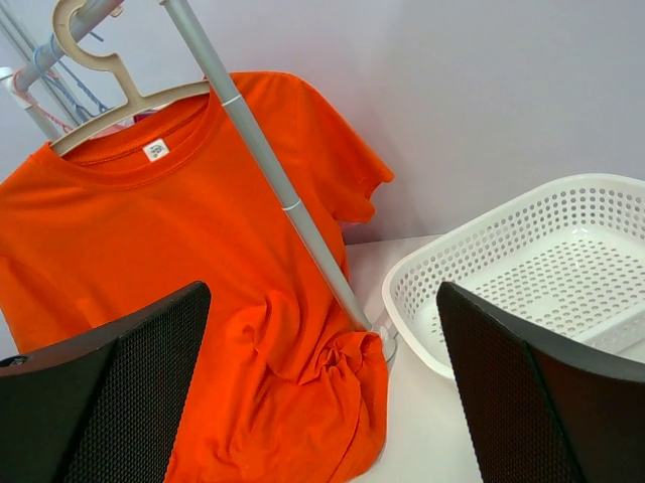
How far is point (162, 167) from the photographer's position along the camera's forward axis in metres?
0.48

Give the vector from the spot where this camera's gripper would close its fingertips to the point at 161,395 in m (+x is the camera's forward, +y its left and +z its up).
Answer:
(-0.038, 0.046, -0.027)

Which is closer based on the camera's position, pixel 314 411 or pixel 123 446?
pixel 123 446

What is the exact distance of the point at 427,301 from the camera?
0.57m

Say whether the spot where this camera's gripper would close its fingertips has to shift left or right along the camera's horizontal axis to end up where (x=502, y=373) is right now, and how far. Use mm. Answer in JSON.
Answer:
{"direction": "right", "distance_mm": 45}

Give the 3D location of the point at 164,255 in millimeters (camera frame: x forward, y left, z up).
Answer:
(495, 205, -14)

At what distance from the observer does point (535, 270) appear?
1.805 ft

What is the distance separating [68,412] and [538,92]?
2.064ft

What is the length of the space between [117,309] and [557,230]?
0.62 m

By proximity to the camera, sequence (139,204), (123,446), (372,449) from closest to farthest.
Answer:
(123,446) < (372,449) < (139,204)

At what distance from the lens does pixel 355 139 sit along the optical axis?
564 mm

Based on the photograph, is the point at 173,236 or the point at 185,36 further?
the point at 173,236

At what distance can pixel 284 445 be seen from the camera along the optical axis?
1.515 feet

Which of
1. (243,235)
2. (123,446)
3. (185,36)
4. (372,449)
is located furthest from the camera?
(243,235)

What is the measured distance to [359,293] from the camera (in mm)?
675

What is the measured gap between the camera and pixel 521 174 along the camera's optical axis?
2.038 ft

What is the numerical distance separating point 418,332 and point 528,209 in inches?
9.36

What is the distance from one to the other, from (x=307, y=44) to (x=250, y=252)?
34.0 cm

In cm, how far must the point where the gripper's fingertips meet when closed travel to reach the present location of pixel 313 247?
30.7

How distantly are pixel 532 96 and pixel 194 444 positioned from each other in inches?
26.03

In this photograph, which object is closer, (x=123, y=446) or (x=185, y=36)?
(x=123, y=446)

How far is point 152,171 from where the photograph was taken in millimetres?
473

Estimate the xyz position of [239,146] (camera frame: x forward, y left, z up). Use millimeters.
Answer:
(499, 111, 124)

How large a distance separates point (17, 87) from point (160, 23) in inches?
9.70

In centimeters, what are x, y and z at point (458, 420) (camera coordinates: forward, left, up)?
(42.6, -14.3, -19.2)

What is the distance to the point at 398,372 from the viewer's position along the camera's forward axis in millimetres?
509

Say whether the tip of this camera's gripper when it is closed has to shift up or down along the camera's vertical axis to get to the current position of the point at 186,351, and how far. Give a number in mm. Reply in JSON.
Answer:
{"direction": "down", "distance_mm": 19}
